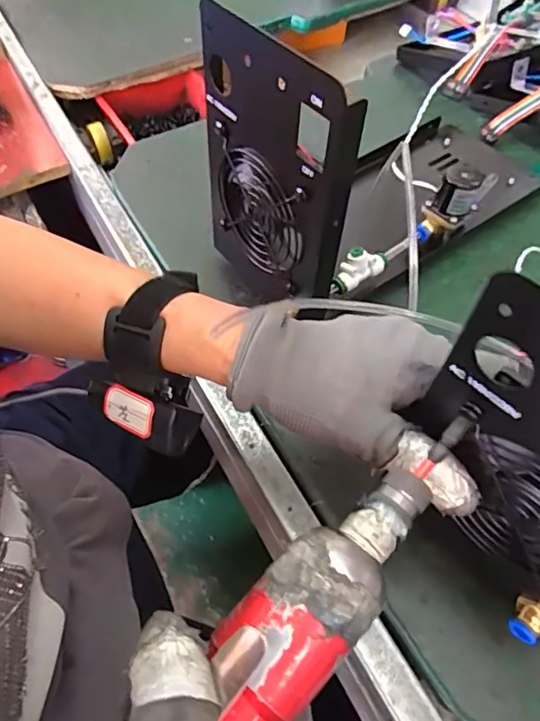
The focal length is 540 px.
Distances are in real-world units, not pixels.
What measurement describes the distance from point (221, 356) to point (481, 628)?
0.705 ft

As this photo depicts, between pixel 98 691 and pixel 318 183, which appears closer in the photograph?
pixel 318 183

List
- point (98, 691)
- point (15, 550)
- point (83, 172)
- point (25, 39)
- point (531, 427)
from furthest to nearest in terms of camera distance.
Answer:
point (25, 39), point (83, 172), point (98, 691), point (15, 550), point (531, 427)

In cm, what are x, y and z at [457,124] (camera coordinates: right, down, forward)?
(18.7, -24.0, 58.3)

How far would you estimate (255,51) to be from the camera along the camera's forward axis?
293 millimetres

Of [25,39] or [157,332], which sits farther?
[25,39]

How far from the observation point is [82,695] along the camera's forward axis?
34.4 cm

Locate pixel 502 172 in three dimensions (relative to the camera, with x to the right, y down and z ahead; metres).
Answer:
(0.207, -0.170, 0.525)

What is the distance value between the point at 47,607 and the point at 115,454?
0.289 m

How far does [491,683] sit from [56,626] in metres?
0.240

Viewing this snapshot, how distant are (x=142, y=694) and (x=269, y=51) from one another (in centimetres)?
29.4

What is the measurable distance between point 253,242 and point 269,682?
289 millimetres

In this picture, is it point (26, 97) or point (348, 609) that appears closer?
point (348, 609)

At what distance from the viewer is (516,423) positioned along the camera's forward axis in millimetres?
232

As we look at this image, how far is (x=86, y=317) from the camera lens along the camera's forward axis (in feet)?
0.985

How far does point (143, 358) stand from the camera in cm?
29.5

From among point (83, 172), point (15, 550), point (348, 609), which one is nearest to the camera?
point (348, 609)

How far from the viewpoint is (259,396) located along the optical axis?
0.276 meters

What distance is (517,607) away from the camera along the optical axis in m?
0.303

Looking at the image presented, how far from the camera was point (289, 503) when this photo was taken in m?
0.360

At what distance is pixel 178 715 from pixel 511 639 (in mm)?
223

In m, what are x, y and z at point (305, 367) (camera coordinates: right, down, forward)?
(0.015, 0.004, 0.269)

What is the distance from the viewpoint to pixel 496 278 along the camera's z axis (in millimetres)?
200
